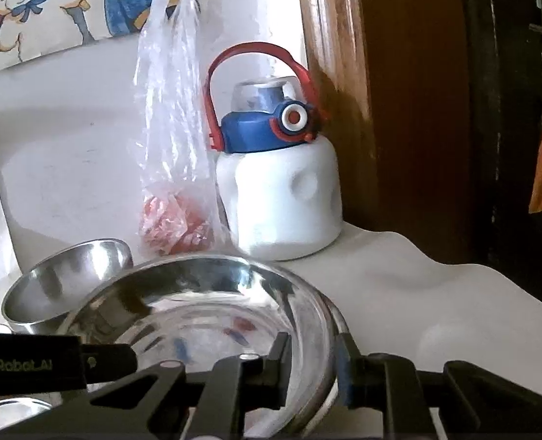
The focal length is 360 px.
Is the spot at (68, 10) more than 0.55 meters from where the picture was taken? Nope
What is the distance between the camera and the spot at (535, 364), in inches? About 6 inches
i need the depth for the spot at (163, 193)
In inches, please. About 12 inches
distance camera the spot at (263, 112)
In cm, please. About 28 centimeters
